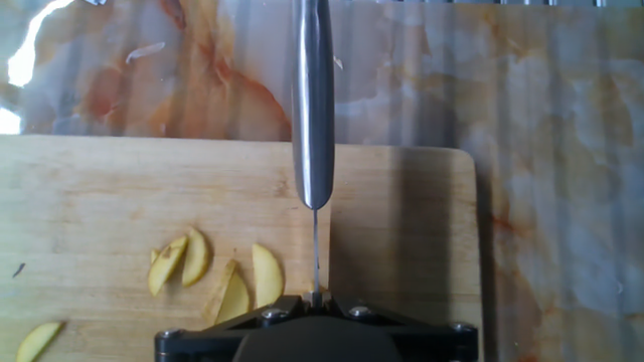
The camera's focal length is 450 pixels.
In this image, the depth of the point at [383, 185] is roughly 0.307 m.
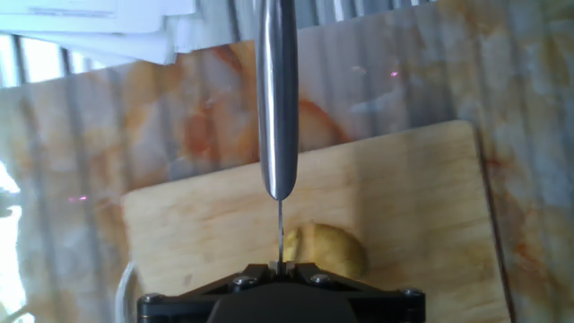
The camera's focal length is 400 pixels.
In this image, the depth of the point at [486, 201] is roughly 0.397 m.
